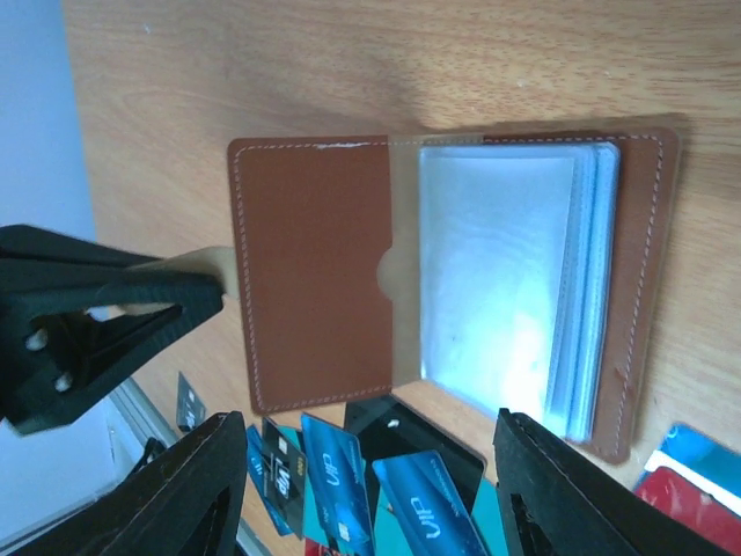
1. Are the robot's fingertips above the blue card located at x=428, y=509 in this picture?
yes
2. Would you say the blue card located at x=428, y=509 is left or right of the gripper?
right
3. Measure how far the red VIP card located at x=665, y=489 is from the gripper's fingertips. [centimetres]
11 cm
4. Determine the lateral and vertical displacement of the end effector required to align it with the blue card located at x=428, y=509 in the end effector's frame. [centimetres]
right 3 cm and down 13 cm
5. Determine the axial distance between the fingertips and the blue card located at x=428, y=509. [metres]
0.08 m
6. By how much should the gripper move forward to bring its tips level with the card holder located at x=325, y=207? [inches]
3 in
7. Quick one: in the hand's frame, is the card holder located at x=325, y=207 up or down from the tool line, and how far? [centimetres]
up 2 cm
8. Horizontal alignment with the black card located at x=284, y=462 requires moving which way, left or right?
left
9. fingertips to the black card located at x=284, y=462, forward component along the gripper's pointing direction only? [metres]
0.16 m
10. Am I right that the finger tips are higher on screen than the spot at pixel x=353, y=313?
no
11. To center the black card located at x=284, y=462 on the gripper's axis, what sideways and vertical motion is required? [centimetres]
left 6 cm and down 19 cm
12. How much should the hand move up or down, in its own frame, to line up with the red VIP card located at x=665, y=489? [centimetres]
down 5 cm
